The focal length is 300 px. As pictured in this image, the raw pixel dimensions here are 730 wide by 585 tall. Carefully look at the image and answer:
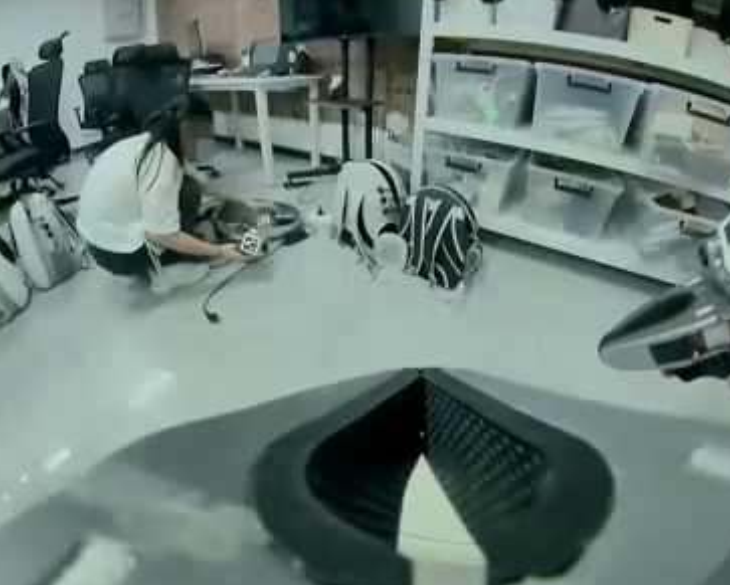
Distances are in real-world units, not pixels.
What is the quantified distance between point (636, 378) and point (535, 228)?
0.741 meters

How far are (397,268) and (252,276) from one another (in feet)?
2.046

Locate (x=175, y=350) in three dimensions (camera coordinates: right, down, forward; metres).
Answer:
(-0.644, 0.222, 1.007)

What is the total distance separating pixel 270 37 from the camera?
1.938 metres

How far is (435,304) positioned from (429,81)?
94.6cm

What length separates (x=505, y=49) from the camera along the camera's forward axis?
928mm

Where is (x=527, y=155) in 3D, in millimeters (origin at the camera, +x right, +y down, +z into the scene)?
(718, -580, 1118)

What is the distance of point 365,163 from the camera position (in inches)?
47.49

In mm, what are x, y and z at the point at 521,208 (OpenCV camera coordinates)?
(717, -364, 1232)

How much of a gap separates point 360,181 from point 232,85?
1.327 m

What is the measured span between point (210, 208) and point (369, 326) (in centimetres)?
102.0

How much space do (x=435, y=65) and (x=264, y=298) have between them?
1.198m

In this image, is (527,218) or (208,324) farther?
(527,218)

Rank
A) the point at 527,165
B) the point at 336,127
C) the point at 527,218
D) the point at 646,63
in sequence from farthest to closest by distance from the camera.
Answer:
the point at 336,127, the point at 527,218, the point at 527,165, the point at 646,63

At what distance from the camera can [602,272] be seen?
123.9cm

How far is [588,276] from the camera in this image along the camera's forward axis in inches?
48.24

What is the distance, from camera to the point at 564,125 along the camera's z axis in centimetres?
87.4

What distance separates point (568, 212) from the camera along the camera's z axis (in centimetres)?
108.7

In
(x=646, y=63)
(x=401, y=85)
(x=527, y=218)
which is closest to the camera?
(x=646, y=63)

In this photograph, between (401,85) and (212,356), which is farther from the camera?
(401,85)

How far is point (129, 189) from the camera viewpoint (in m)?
0.850

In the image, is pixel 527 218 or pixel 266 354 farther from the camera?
pixel 527 218

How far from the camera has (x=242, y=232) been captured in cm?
141.2
